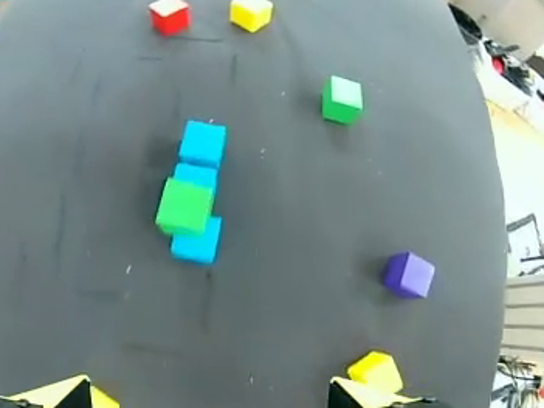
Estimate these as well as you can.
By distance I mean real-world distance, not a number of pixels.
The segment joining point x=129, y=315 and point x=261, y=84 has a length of 240 mm.
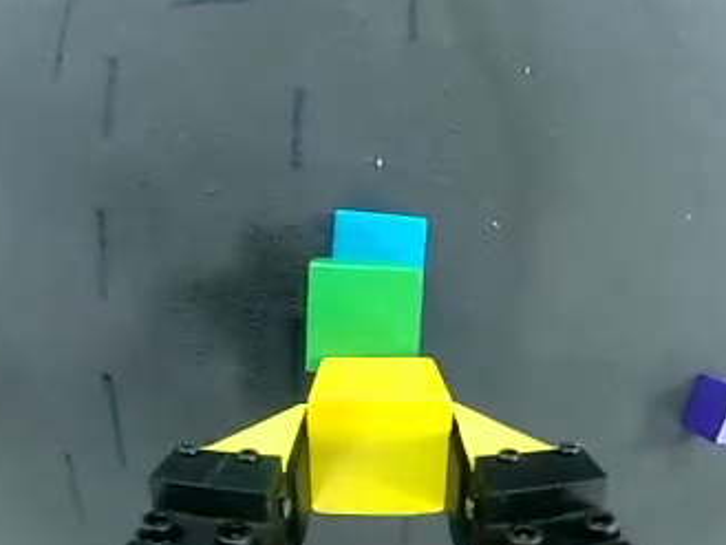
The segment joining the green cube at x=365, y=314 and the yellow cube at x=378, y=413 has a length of 32 mm.
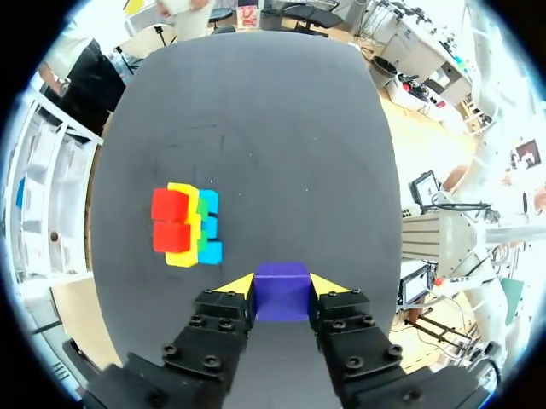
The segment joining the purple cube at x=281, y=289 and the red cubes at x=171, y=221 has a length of 119 mm.
